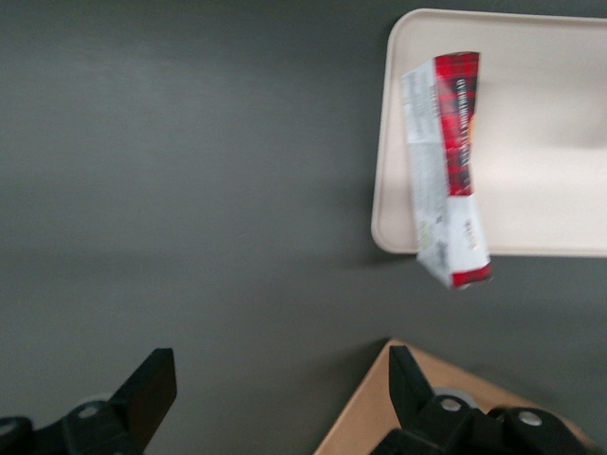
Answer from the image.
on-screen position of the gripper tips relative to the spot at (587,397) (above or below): above
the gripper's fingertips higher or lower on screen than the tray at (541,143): lower
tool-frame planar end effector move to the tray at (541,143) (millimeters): right by 288, up by 111
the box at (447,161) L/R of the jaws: right
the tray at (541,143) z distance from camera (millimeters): 427
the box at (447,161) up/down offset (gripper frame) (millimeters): up by 87
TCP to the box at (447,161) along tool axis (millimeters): 169
